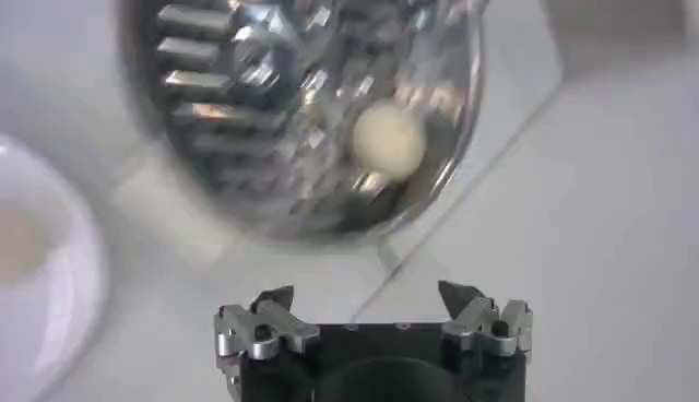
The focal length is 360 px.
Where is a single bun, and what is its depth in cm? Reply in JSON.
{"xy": [387, 142], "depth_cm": 32.9}
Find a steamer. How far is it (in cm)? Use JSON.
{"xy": [235, 120], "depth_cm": 29.7}
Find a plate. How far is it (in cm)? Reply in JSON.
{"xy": [48, 284], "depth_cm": 35.6}
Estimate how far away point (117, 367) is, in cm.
40.5
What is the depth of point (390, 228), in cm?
30.8
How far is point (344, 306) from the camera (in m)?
0.553
